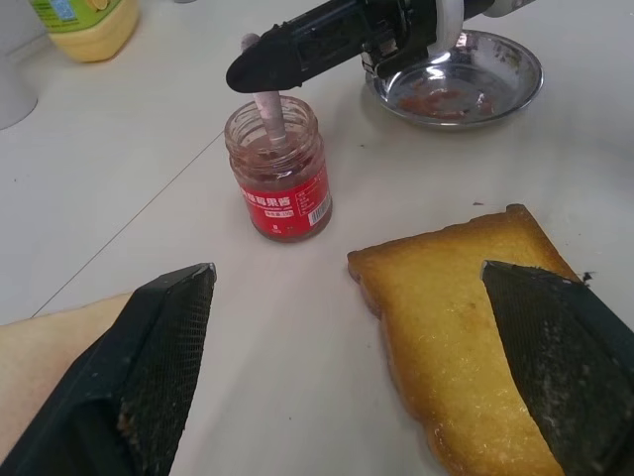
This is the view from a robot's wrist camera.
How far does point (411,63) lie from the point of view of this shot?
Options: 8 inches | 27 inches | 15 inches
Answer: 8 inches
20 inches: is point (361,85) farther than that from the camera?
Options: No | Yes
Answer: No
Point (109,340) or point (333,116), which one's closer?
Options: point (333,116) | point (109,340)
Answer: point (109,340)
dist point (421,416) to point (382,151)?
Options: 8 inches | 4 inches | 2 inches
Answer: 8 inches
